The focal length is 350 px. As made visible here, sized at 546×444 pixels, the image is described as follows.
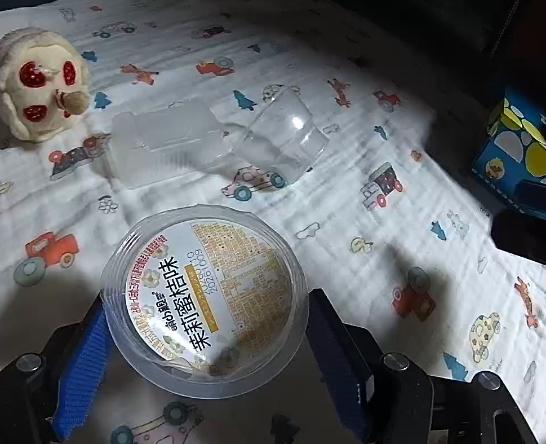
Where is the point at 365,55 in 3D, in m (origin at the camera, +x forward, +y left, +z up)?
(0.438, -0.139, 0.229)

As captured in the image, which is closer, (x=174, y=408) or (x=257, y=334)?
(x=257, y=334)

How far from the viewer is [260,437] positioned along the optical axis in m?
0.155

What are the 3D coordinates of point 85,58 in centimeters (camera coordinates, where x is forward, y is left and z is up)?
(30.0, 19.2, 17.4)

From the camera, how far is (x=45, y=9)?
296mm

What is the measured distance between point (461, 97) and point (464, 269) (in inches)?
12.48

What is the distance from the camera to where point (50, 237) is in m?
0.184

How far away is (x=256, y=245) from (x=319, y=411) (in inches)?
4.34

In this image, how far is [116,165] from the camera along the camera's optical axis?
9.00 inches

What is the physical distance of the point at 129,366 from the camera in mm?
158

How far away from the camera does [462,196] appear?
0.305 metres

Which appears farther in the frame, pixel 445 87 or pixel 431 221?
pixel 445 87

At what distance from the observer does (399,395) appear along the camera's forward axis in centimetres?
6.9

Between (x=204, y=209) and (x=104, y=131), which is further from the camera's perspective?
(x=104, y=131)

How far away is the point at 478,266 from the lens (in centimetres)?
25.9

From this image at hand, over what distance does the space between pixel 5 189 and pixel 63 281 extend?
0.303 ft

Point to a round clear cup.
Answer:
(205,297)

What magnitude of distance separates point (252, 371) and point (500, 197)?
0.341 metres
